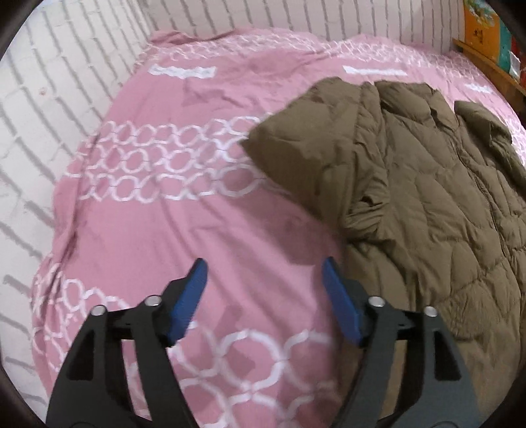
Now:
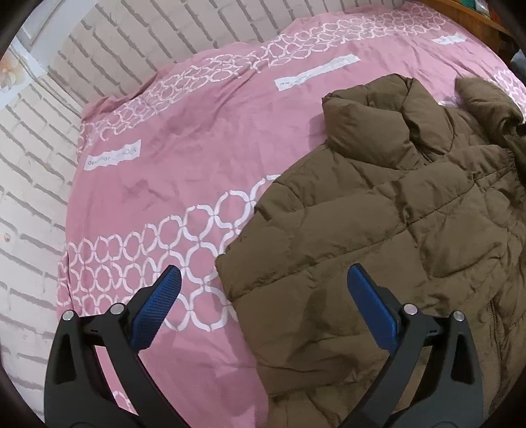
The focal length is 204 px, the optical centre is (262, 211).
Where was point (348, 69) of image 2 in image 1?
[398, 78]
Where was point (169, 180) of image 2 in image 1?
[246, 96]
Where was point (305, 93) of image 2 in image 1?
[367, 80]
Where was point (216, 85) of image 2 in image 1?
[298, 51]
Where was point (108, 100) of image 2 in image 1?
[181, 34]
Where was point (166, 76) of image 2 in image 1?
[245, 34]
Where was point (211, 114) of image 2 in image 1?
[291, 68]
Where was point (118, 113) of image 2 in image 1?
[190, 46]
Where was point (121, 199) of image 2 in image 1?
[184, 101]
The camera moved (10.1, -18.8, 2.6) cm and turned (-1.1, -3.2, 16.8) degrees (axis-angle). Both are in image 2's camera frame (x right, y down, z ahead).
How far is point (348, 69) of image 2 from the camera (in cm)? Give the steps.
Same point in image 1: (398, 78)
Lens distortion: too large to triangulate
Depth by eye: about 35.5 cm
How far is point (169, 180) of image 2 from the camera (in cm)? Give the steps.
Same point in image 1: (246, 96)
Lens distortion: too large to triangulate
Depth by eye: about 38.1 cm
